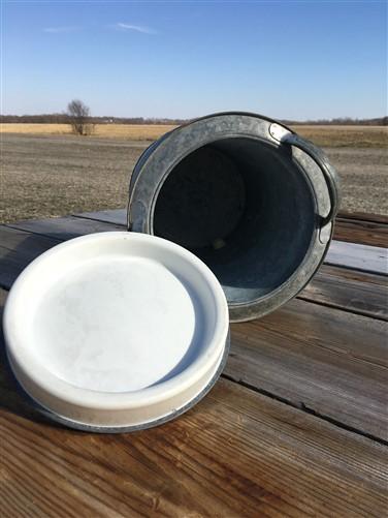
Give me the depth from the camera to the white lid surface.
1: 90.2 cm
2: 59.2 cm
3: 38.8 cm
1
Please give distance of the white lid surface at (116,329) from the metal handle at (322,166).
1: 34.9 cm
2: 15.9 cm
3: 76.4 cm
1
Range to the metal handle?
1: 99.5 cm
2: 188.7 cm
1
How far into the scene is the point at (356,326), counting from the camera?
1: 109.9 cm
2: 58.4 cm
1
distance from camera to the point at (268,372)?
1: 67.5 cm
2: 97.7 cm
2
